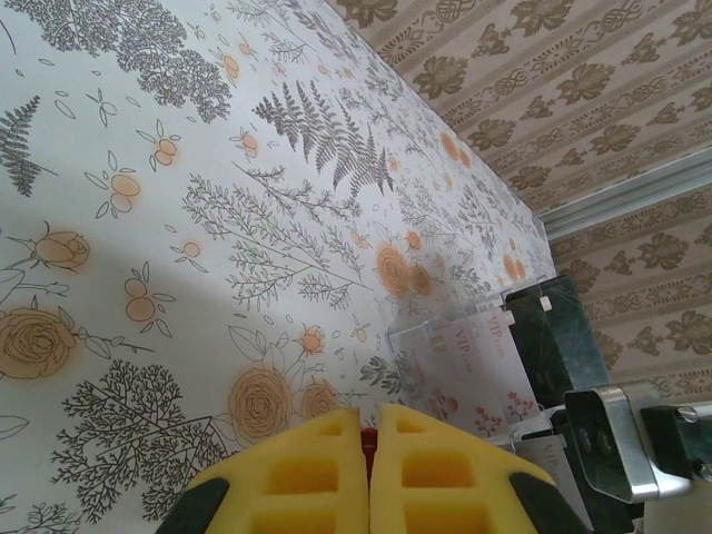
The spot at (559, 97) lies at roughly 23 inches from the camera.
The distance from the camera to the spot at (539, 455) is 12 inches.
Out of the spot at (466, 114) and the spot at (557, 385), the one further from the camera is the spot at (466, 114).
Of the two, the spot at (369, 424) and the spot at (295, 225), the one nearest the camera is the spot at (369, 424).
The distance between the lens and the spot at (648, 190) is 29 inches.
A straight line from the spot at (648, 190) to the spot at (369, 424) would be 33 inches long.
